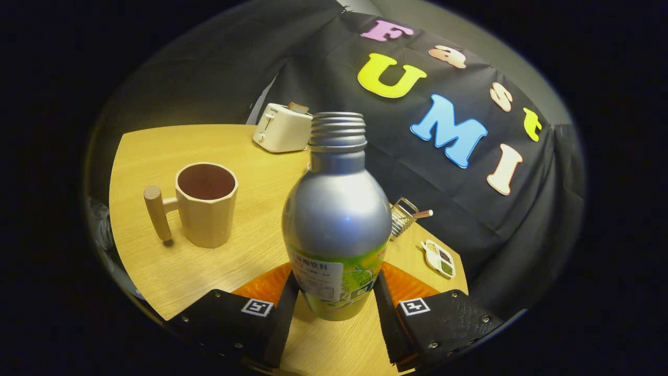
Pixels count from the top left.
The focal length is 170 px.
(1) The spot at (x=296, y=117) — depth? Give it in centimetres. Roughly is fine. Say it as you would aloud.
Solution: Fifty centimetres.
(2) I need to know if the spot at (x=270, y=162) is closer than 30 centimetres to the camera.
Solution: Nope.
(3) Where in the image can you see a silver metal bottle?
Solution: (x=336, y=209)
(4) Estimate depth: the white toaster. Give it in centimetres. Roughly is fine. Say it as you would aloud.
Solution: Forty-seven centimetres.
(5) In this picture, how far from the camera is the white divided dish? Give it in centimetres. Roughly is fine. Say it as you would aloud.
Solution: Forty-one centimetres.
